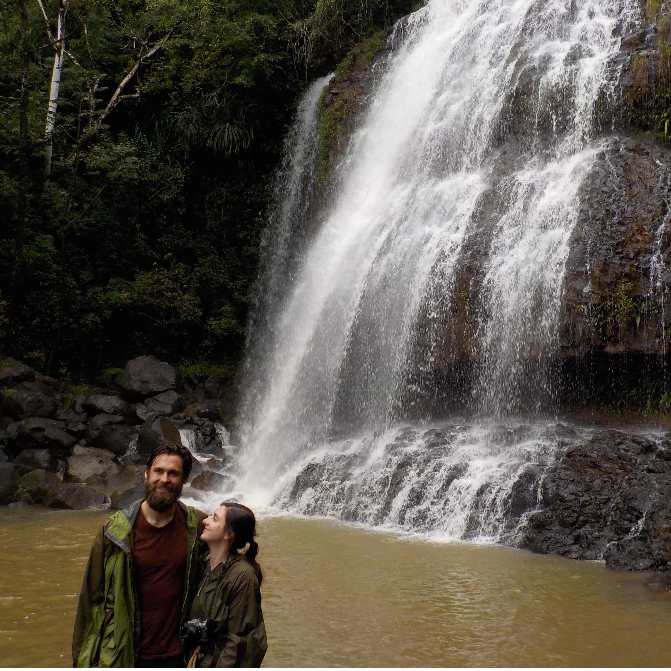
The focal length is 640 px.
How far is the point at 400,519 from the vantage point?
8.70m

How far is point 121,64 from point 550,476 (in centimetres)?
1808

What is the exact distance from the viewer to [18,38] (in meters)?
18.6

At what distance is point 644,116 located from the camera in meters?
11.3

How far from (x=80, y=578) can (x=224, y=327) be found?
39.3ft

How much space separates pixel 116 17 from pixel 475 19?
12207 mm

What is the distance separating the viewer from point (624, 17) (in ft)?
43.3

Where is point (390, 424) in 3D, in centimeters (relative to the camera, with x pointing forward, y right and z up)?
(1192, 101, -165)

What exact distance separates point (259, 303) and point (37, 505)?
9409 mm

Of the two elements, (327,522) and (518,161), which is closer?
(327,522)

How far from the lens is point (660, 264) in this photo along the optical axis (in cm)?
972

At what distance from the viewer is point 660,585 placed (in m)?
5.85

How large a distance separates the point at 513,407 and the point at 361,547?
4.36 metres

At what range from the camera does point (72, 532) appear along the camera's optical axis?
830cm

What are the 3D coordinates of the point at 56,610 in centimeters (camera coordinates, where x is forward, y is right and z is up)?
(538, -233, -230)

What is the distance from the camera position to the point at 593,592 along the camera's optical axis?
5816 millimetres

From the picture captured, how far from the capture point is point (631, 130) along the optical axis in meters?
11.5

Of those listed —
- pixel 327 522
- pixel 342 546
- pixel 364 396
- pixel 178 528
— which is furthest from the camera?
pixel 364 396

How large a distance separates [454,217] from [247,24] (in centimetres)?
981

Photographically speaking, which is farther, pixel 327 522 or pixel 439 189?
pixel 439 189

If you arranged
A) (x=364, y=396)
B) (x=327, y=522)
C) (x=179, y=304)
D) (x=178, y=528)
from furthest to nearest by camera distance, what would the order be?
(x=179, y=304), (x=364, y=396), (x=327, y=522), (x=178, y=528)

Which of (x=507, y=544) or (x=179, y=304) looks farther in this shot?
(x=179, y=304)

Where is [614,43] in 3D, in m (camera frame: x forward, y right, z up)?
(12.51, 5.41, 5.68)
